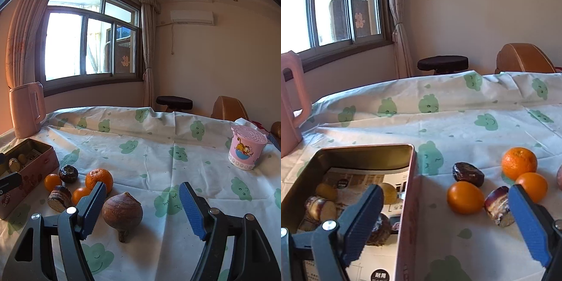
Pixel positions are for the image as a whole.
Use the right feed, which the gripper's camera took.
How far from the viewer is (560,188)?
0.586ft

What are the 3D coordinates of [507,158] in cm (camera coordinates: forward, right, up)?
(21.0, 10.4, -2.2)

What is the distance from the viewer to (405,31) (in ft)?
6.90

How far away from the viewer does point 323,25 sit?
47.85 inches

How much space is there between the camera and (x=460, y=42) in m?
2.19

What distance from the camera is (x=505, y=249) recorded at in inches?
5.50

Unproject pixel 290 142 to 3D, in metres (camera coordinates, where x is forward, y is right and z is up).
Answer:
(0.348, -0.298, -0.005)

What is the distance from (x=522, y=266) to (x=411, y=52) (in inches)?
104.80

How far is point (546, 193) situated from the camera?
168 millimetres

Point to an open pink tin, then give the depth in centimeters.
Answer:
(406, 221), 14.4 centimeters

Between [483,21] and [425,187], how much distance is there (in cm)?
245.1

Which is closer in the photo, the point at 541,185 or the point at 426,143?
the point at 541,185

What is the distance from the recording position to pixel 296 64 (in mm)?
304

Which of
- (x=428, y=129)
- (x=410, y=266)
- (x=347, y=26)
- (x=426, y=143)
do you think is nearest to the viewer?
(x=410, y=266)

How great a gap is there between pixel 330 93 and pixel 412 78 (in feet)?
3.82

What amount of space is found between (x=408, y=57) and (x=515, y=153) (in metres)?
2.31

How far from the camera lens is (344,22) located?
1.46 meters

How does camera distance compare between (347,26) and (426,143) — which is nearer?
(426,143)
